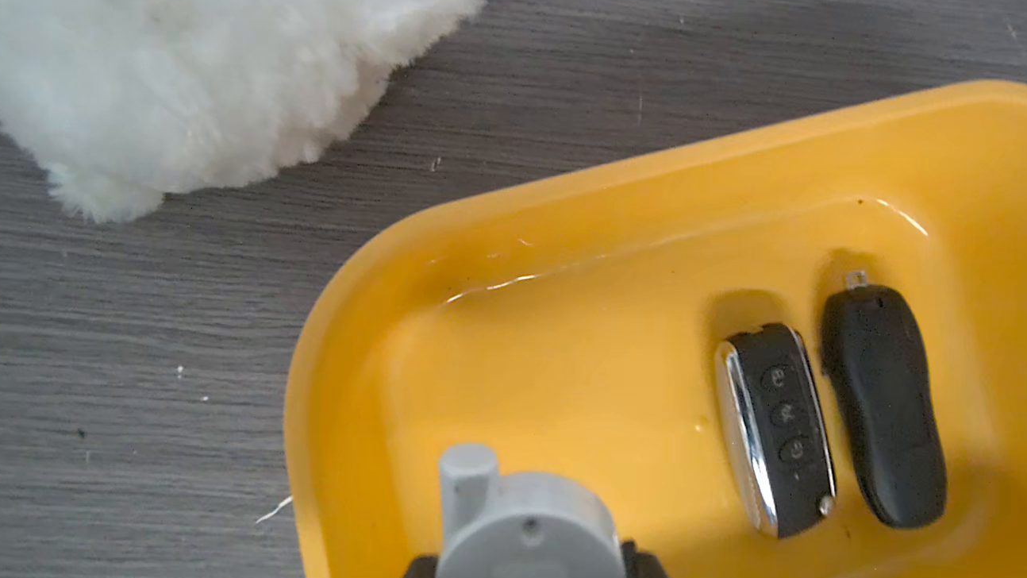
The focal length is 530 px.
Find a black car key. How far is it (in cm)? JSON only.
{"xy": [766, 388], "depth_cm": 17.8}
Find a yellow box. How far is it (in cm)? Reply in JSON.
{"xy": [522, 325], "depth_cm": 19.1}
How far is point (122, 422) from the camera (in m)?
0.186
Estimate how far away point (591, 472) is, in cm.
18.9
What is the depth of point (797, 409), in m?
0.180
